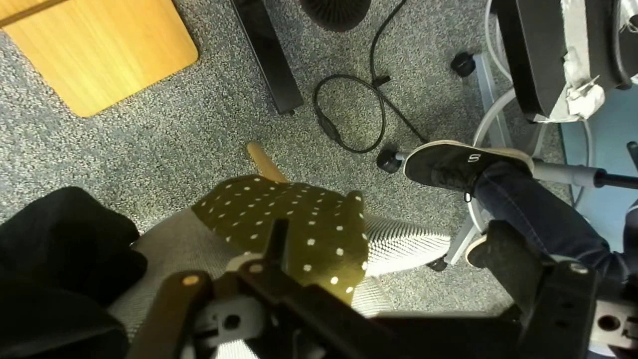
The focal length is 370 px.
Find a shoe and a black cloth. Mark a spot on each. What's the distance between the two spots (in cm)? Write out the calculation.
Shoe: at (446, 165), depth ≈ 89.7 cm
Black cloth: at (72, 266), depth ≈ 20.7 cm
Offset across the image ≈ 45.7 cm
Depth offset = 89.7 − 20.7 = 69.0 cm
Distance = √(offset across the image² + depth offset²) = √(45.7² + 69.0²) = 82.8 cm
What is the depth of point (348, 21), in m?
1.011
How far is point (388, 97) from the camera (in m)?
1.113
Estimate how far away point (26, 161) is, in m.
0.808
